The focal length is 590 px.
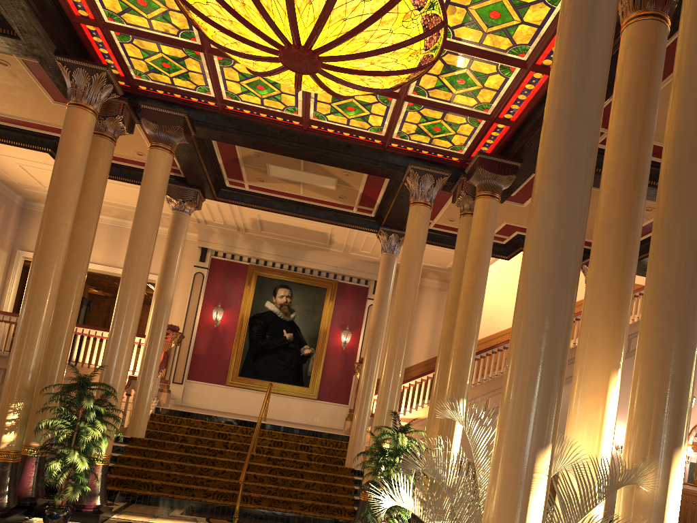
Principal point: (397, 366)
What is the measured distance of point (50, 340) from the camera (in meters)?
8.15

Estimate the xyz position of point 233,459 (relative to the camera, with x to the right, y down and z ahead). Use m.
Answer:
(-3.11, 1.79, 11.46)

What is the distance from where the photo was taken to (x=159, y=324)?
11.5 m

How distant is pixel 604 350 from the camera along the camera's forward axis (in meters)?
4.32

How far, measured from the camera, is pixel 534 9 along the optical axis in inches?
230

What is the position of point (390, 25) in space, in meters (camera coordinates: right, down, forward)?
(-0.09, -3.37, 5.84)

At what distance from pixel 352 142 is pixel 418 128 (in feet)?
3.92

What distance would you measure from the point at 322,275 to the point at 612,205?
1318 cm

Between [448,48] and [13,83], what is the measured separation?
7011 mm

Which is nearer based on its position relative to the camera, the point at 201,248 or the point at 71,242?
the point at 71,242

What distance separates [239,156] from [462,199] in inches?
164

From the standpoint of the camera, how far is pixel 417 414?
1351cm

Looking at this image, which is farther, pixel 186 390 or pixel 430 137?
pixel 186 390

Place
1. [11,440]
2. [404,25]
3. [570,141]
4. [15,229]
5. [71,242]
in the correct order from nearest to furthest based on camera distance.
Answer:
[570,141], [404,25], [11,440], [71,242], [15,229]

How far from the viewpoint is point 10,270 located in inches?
624

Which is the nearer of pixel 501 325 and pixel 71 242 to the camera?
pixel 71 242

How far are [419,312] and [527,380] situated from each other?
47.1 ft

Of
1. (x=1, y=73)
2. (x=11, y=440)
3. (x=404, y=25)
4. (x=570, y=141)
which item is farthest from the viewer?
(x=1, y=73)

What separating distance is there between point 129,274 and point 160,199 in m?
1.20

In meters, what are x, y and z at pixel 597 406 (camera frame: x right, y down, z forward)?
(1.47, 0.29, 4.28)

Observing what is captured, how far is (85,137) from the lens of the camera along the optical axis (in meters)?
7.67

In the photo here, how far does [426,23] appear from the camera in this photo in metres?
5.97

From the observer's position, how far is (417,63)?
259 inches
